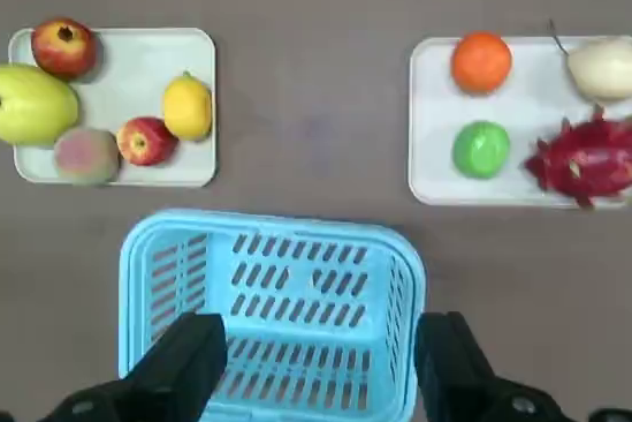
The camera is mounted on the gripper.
[request] Is the yellow oval lemon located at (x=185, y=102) lost if only the right half of the frame is kept?
[reply] yes
[request] Which edge of the image, right or left, should be trimmed inward to remove the green apple located at (x=28, y=107) while keeping the yellow oval lemon?
[reply] left
[request] Of the two ends of the x-interval covering the green apple located at (x=28, y=107) and the red apple located at (x=145, y=140), which, right or left, is set by the green apple located at (x=28, y=107)?
[reply] left
